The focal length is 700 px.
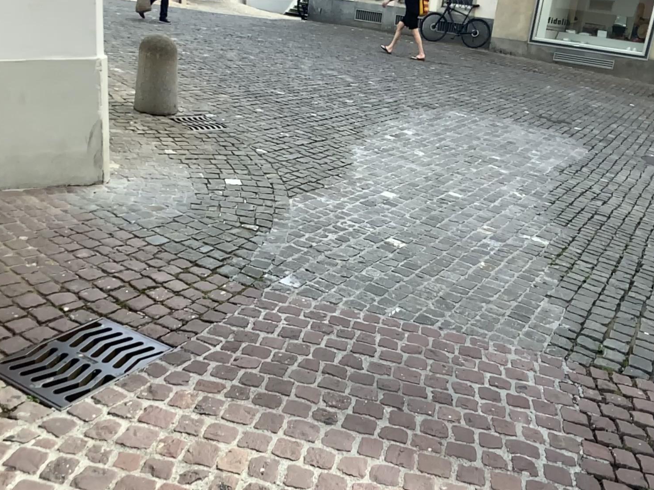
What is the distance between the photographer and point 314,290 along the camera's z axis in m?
3.43

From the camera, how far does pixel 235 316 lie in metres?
3.02

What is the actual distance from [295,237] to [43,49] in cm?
174

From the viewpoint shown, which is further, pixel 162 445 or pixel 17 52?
pixel 17 52

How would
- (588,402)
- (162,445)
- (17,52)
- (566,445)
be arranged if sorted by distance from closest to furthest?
(162,445), (566,445), (588,402), (17,52)

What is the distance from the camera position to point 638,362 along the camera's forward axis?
10.8 feet

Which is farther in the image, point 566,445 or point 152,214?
point 152,214

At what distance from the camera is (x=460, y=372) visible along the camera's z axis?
286cm

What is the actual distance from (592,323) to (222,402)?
2109mm

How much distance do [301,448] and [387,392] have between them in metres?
0.52

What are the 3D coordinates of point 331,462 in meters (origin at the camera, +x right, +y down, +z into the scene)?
(0.01, 0.67, 2.18)

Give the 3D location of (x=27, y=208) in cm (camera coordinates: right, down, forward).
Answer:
(-162, -20, 374)

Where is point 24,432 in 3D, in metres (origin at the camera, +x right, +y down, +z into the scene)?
(-0.91, 0.57, 2.10)

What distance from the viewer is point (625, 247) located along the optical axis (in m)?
4.99

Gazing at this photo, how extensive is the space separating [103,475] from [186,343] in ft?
2.66

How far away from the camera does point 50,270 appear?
10.3ft

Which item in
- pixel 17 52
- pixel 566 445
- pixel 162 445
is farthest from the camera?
pixel 17 52

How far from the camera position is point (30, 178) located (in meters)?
3.99

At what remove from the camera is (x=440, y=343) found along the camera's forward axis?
3.08 meters

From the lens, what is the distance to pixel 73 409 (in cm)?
224

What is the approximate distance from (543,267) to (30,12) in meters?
3.26

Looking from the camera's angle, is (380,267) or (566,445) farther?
(380,267)

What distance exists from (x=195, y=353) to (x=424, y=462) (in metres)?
0.95
